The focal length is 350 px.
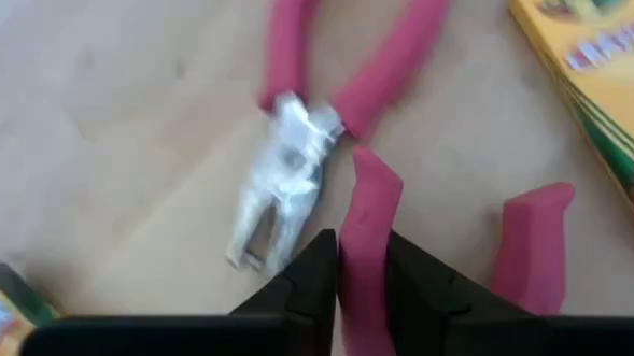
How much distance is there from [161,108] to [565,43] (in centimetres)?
15.8

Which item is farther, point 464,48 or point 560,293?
point 464,48

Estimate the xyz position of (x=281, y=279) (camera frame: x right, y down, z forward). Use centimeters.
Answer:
(-0.7, 2.1, 7.2)

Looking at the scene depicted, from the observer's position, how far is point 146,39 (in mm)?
166

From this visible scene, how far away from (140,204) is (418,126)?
0.394ft

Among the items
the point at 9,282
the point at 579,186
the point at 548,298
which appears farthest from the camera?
the point at 9,282

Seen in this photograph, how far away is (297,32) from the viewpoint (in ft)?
0.424

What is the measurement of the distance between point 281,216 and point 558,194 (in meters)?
0.087

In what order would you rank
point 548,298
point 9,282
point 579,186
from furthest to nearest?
point 9,282 → point 579,186 → point 548,298

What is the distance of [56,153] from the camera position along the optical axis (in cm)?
16.5

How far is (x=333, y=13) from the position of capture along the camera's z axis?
14.7 cm

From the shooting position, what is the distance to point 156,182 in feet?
0.495

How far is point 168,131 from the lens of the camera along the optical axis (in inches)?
6.07

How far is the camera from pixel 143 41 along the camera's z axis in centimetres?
16.6

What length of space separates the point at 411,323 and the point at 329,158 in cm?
7.4

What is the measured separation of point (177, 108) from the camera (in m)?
0.155

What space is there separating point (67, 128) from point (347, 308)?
0.159 meters

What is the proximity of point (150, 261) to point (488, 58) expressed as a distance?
156 mm

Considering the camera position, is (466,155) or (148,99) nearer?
(466,155)

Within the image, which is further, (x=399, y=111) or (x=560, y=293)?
(x=399, y=111)

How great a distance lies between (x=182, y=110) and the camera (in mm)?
155

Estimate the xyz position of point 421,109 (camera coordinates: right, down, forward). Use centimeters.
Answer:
(4.0, -2.6, 13.1)

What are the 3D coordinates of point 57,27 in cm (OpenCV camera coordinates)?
(-13.4, -7.8, 18.0)
